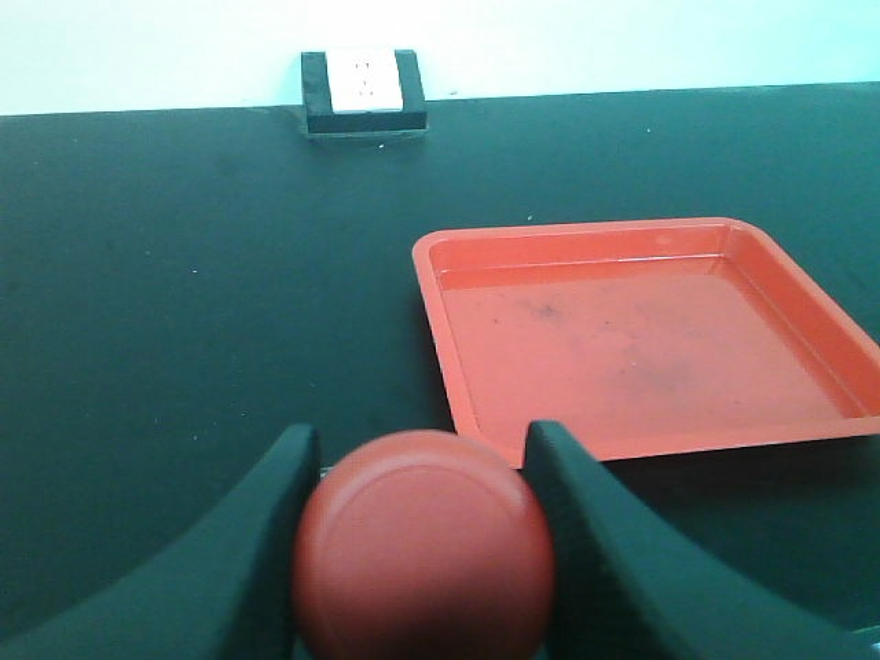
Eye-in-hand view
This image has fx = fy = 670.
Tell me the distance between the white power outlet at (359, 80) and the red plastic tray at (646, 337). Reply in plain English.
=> It's about 0.488 metres.
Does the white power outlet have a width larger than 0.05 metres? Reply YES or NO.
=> YES.
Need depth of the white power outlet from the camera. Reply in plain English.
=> The white power outlet sits about 0.833 metres away.
